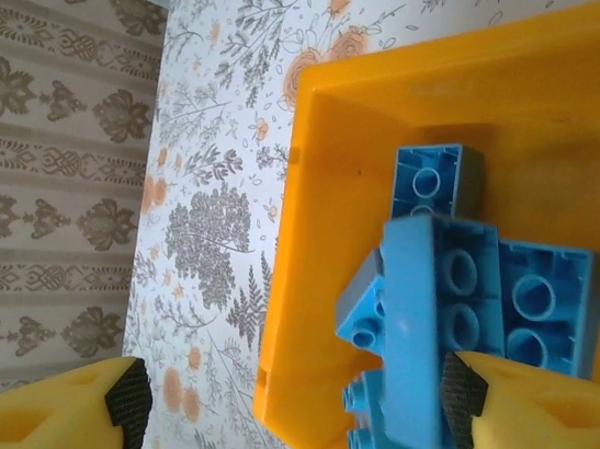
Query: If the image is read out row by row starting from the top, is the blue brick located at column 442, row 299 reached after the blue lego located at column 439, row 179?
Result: yes
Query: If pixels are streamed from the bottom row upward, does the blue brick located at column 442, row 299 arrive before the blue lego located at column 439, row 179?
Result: yes
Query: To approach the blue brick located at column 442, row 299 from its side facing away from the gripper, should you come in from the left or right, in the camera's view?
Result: right
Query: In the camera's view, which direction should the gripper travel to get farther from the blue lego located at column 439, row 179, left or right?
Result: left
